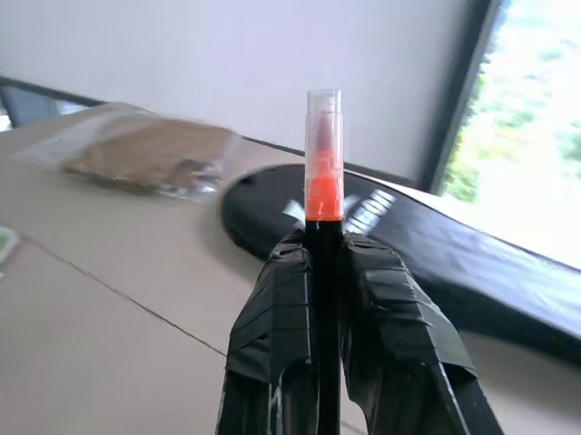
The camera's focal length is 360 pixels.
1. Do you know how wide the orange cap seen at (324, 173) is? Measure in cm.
1.0 centimeters
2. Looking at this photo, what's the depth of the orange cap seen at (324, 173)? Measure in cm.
9.4 centimeters
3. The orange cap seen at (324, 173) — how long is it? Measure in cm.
3.6 centimeters
